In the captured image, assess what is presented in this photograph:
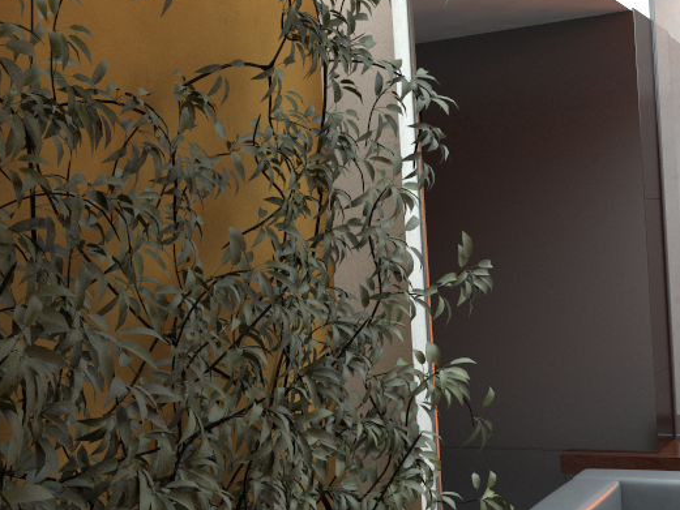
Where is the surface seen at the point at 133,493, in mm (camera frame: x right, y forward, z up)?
(-337, 1871, -390)

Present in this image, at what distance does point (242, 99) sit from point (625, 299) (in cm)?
376

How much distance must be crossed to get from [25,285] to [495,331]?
4.64 meters

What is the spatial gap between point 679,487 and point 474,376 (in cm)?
169

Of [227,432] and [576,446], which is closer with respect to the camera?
[227,432]

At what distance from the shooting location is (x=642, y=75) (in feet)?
21.2

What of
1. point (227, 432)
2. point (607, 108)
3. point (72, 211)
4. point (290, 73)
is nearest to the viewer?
point (72, 211)

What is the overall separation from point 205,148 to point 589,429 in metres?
4.10

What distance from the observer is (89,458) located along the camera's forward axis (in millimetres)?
2264

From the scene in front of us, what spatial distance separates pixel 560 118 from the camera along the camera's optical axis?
6514 millimetres

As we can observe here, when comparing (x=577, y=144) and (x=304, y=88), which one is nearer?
(x=304, y=88)

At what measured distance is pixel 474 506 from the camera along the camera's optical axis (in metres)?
6.82

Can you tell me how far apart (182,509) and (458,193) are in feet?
16.5

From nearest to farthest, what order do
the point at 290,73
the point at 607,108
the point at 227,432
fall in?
1. the point at 227,432
2. the point at 290,73
3. the point at 607,108

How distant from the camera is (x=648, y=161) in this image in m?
6.47

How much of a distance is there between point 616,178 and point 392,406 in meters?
3.29

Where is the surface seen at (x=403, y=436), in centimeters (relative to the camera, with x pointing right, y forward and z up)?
(17, 313, -49)

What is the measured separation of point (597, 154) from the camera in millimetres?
6427

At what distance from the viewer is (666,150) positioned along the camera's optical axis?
673cm

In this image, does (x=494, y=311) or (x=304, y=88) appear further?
(x=494, y=311)

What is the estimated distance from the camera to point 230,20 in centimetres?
313

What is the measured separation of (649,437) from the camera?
6.34 meters

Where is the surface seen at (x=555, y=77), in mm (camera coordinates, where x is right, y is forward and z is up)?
(1196, 6521, 986)
